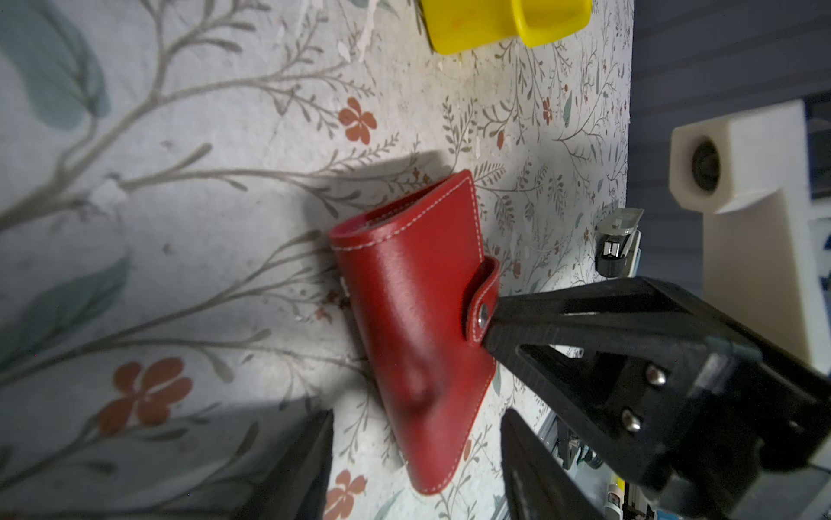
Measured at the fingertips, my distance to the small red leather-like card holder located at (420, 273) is 4.7 cm.
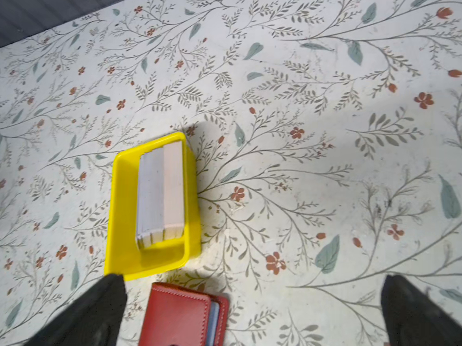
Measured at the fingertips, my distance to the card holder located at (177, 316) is 19.1 cm.
